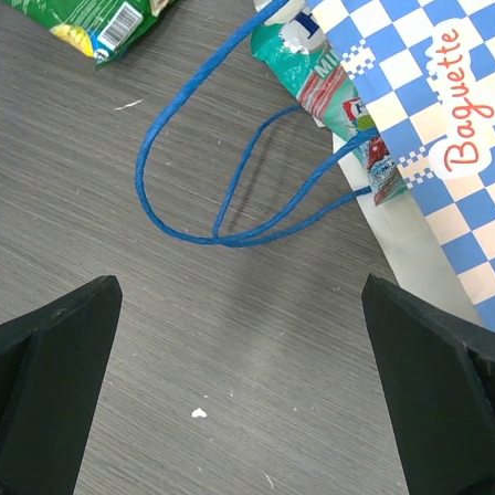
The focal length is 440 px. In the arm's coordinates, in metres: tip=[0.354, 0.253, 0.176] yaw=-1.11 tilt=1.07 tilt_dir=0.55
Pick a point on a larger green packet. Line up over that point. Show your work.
Larger green packet: at (98, 8)
Going straight down, the gripper lands at: (283, 303)
Offset right in the picture ≈ -0.127 m
Offset up in the picture ≈ 0.214 m
Picture right, in the arm's axes = (cos(yaw), sin(yaw)) = (cos(-1.11), sin(-1.11)) = (0.445, -0.896)
Picture up, in the arm's axes = (-sin(yaw), cos(yaw)) = (0.896, 0.445)
Move = offset right × picture right + offset up × picture up = -0.127 × (0.445, -0.896) + 0.214 × (0.896, 0.445) = (0.135, 0.209) m
New position = tip + move = (0.354, 0.253) + (0.135, 0.209) = (0.489, 0.462) m
Distance to move = √(0.135² + 0.209²) = 0.249 m
Lined up already (within 0.02 m)? 0.249 ≥ 0.02, so no
